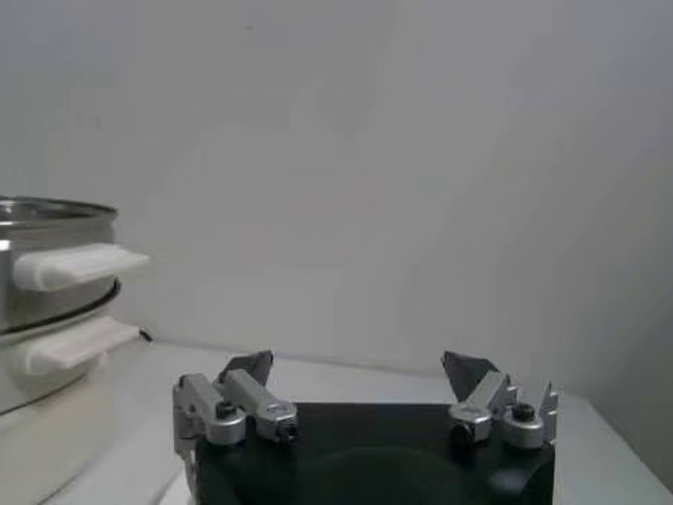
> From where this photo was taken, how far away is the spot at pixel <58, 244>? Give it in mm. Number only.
308
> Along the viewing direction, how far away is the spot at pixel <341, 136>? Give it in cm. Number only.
60.1
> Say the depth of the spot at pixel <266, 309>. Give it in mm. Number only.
659
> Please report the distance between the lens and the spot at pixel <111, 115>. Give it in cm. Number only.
65.9
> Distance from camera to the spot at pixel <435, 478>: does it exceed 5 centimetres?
yep
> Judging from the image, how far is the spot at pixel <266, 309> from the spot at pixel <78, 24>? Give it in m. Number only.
0.498
